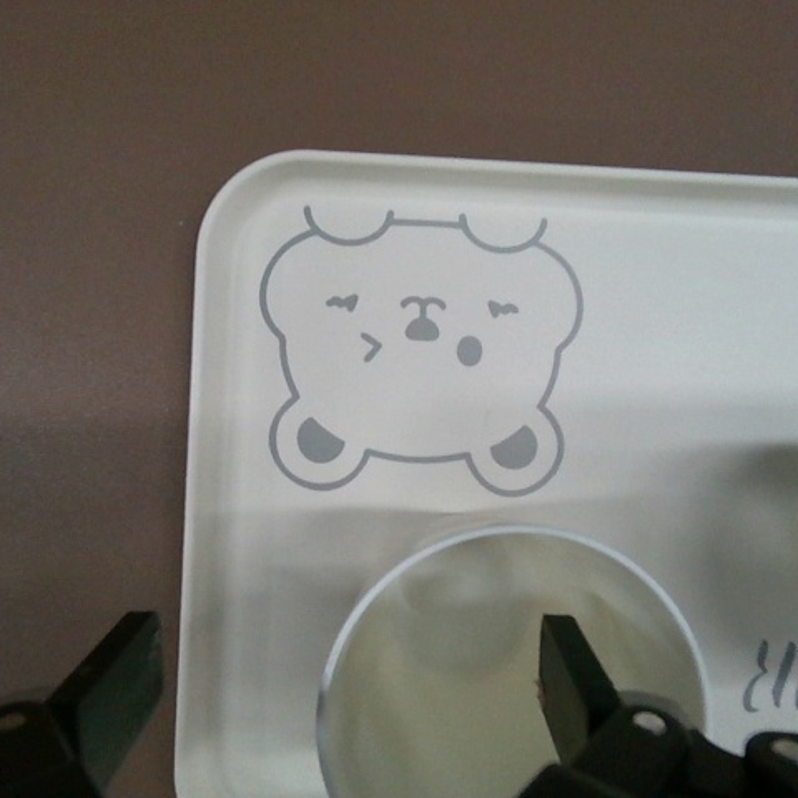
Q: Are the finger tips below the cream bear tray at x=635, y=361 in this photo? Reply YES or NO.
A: YES
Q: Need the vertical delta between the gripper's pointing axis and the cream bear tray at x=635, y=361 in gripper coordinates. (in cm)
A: 7.3 up
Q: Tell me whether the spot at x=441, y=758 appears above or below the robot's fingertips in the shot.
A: below
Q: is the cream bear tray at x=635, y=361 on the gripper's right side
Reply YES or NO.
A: YES
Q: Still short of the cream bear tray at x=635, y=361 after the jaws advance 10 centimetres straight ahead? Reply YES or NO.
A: NO
